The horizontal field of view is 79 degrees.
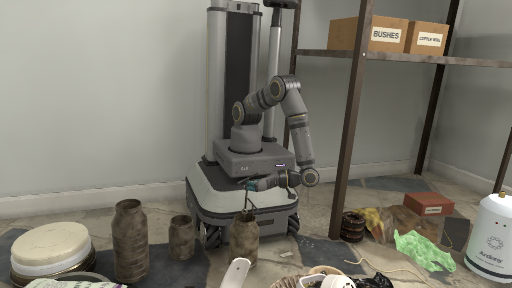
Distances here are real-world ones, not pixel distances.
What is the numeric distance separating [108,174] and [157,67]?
564 millimetres

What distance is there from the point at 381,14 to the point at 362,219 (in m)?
1.212

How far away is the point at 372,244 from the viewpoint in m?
1.348

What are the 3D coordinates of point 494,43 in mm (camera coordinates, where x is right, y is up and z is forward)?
(1431, 603, 1862)

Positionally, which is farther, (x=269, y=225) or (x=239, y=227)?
(x=269, y=225)

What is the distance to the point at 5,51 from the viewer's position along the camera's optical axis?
121.9 cm

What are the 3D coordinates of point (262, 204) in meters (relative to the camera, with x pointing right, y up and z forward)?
(0.026, -0.240, 1.230)

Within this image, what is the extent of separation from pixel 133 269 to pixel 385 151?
5.711 ft

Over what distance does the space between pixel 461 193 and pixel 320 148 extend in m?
0.934

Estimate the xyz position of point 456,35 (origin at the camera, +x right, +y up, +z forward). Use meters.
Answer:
(1.340, 0.725, 2.074)

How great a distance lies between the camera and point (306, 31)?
1.667 meters

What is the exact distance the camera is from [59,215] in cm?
142.6

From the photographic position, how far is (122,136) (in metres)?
1.469

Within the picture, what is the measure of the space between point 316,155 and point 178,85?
36.63 inches

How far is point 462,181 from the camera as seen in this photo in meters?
2.073

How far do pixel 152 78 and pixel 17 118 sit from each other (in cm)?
57.0

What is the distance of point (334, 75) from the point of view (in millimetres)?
1809

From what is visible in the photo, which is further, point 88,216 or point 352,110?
point 88,216

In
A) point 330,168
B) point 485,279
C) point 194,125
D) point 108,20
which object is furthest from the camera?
point 330,168

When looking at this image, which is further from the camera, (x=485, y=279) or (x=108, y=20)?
(x=108, y=20)

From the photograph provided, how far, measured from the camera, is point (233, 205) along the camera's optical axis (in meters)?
1.189

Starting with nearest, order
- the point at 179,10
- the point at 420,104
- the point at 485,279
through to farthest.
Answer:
the point at 485,279, the point at 179,10, the point at 420,104

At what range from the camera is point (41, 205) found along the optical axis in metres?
1.409
